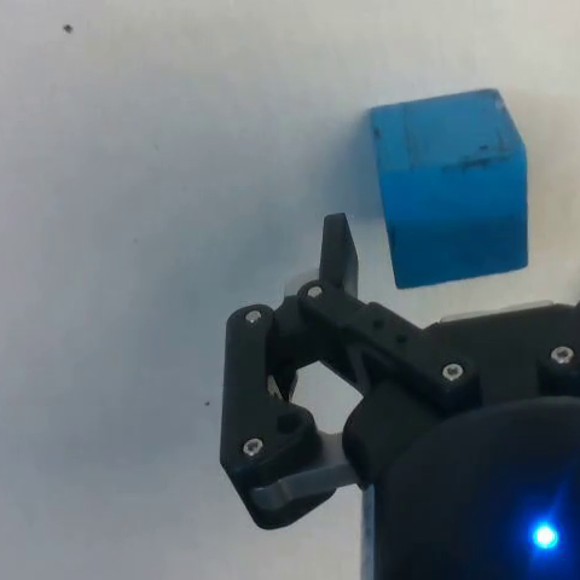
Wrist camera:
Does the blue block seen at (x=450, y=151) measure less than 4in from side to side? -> yes
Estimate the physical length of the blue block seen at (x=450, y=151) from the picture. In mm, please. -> 69mm
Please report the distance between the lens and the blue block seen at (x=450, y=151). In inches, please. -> 9in
